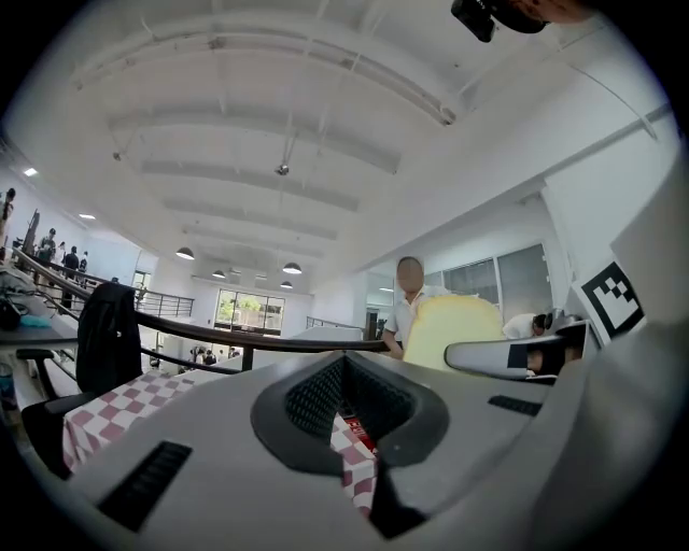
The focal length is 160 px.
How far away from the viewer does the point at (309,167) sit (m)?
around 2.60 metres

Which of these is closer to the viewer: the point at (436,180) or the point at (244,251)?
the point at (436,180)

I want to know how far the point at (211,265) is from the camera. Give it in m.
around 5.77 metres

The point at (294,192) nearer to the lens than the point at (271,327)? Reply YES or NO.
YES

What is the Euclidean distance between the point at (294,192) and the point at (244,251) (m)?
around 3.57 metres

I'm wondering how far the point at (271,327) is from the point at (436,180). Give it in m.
around 7.25 metres

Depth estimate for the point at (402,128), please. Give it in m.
around 1.70 metres

